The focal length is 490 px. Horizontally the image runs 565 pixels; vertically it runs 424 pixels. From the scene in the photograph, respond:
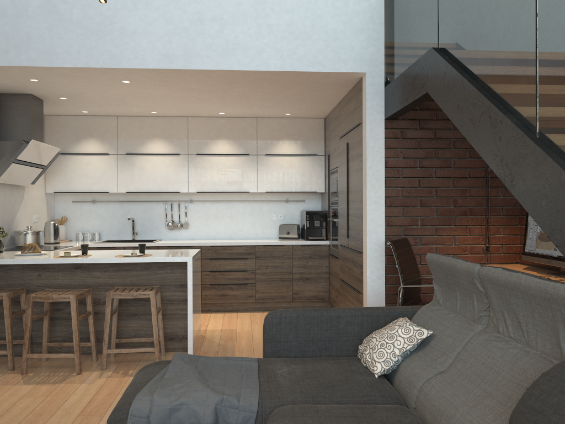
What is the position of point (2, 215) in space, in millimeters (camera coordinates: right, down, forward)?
(-2804, 30, 4899)

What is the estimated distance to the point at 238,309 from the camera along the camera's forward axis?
5933 millimetres

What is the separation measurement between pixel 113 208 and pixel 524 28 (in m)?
5.35

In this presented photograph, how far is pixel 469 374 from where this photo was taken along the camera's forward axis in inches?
80.1

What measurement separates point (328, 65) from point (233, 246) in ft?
8.52

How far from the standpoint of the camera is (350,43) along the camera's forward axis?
4.15 metres

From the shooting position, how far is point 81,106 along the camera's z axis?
549cm

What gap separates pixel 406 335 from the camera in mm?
2523

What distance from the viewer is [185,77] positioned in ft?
14.1

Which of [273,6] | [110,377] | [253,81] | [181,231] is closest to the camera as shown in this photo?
[110,377]

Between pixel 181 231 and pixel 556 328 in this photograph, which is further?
pixel 181 231

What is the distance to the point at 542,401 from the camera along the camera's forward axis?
1.46 m

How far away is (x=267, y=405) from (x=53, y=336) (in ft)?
9.12

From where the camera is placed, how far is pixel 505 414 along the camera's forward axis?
1.69m

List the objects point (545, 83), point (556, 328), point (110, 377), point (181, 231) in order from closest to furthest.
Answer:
point (556, 328) < point (545, 83) < point (110, 377) < point (181, 231)

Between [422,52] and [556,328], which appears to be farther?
[422,52]

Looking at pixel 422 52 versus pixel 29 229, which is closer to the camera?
pixel 422 52

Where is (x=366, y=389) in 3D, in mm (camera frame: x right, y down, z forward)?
(389, 821, 2264)

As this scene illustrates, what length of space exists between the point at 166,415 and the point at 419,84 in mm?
2591

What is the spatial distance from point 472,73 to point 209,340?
327cm

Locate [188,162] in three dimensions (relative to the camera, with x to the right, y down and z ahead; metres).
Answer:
(-1.18, -0.62, 6.12)

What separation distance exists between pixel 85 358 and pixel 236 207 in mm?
2879

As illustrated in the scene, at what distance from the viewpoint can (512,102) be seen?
2279mm
